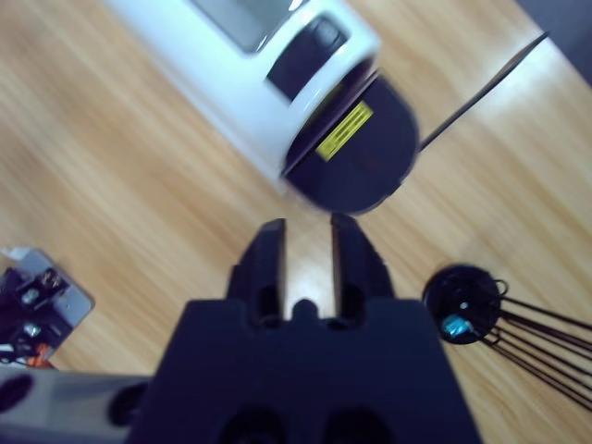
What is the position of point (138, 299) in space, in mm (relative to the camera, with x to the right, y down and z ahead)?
(-220, 86, 365)

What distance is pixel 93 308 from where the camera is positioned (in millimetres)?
363

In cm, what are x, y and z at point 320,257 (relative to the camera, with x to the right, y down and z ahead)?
(2.3, 3.1, 37.4)

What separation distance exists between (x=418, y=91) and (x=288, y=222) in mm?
249

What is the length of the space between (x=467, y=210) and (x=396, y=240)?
107 millimetres

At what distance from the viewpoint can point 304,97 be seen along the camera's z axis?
0.490ft

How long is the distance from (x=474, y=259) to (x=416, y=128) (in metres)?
0.263

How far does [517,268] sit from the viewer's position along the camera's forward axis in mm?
385

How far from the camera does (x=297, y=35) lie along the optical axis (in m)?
0.145

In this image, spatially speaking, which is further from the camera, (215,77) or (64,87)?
(64,87)

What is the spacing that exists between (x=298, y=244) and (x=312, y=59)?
25.0cm

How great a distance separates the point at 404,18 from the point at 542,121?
23.8cm

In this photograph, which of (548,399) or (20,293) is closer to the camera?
(20,293)

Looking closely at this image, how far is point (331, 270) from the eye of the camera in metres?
0.375

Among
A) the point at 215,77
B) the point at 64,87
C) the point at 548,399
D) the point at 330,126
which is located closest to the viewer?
the point at 215,77

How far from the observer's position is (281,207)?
14.51 inches

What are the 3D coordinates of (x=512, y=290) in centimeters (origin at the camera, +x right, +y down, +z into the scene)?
(29.7, 8.0, 38.7)

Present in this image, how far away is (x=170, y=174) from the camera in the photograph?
1.184ft

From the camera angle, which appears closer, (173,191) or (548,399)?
(173,191)

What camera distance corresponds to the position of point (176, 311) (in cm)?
36.8

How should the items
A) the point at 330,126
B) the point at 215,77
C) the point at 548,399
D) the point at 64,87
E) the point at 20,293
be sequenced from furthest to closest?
the point at 548,399
the point at 64,87
the point at 20,293
the point at 330,126
the point at 215,77

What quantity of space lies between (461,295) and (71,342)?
0.530 m

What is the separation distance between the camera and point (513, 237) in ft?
1.257
